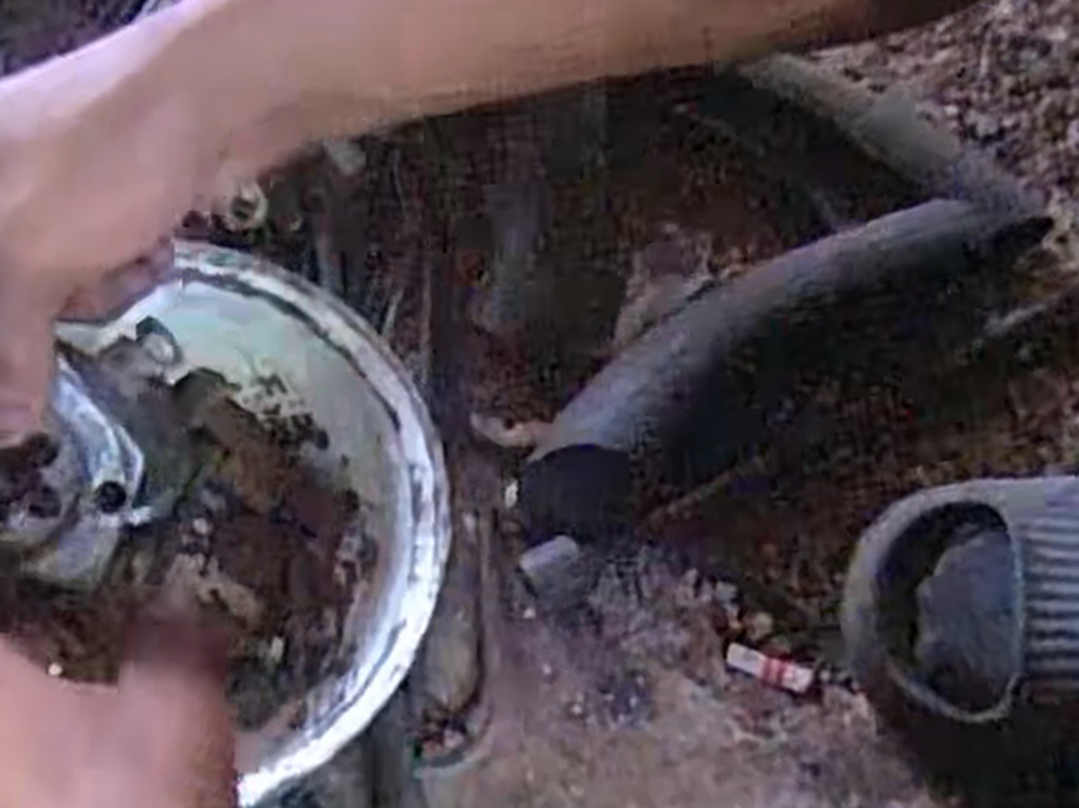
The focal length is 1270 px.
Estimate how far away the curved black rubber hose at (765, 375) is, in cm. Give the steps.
Endpoints: (530, 537), (1029, 210)
Physical size: about 27.1 cm
Size in pixels = sqrt((1029 - 530)^2 + (537 - 210)^2) = 597 px
Depth = focal length * physical size / size in pixels = 1270 * 27.1 / 597 = 57.6 cm
